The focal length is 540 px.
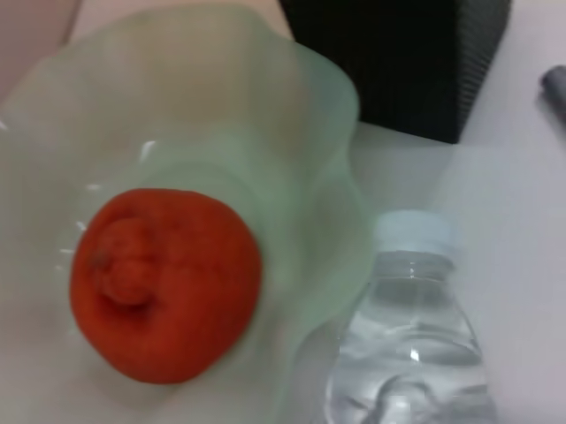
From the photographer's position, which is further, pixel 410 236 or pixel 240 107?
pixel 240 107

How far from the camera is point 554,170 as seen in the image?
239mm

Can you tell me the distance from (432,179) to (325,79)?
0.238ft

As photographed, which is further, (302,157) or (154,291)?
(302,157)

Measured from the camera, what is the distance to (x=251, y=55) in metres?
0.256

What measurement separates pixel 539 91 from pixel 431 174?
6.2cm

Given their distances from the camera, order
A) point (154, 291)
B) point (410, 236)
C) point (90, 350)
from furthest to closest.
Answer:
point (90, 350)
point (410, 236)
point (154, 291)

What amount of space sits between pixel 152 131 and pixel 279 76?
0.094 m

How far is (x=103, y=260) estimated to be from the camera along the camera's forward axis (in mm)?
216

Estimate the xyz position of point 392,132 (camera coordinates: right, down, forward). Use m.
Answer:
(0.057, -0.041, 0.270)

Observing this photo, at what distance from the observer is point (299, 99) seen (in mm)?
243

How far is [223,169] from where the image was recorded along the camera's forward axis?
292mm

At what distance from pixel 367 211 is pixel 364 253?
16mm

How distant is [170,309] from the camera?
21.3cm

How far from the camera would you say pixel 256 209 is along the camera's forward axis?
0.904 feet

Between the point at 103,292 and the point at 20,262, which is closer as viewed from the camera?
the point at 103,292

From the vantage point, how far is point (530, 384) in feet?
0.705

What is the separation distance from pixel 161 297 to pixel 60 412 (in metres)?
0.097

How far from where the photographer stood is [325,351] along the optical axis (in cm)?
24.4

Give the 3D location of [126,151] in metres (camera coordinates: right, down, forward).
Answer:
(-0.085, -0.036, 0.307)

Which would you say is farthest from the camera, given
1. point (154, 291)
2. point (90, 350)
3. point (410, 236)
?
point (90, 350)

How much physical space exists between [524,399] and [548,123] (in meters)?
0.122

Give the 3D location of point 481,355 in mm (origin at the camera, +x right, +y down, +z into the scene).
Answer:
(84, 58, 223)
